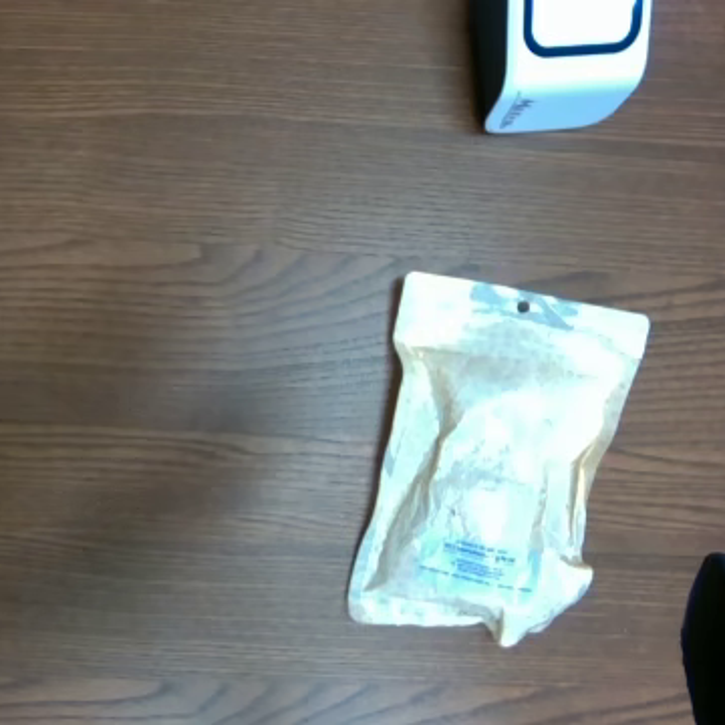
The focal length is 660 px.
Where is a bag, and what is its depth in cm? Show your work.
Location: (520, 359)
Opposite edges: (469, 622), (527, 293)
Apparent span = sqrt((527 - 469)^2 + (622 - 293)^2) = 334 px
True span ≈ 21.6 cm
Distance = focal length * true span / apparent span = 660 * 21.6 / 334 = 42.7 cm
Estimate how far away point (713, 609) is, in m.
0.086
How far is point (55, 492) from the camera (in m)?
0.422
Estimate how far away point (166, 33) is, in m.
0.439
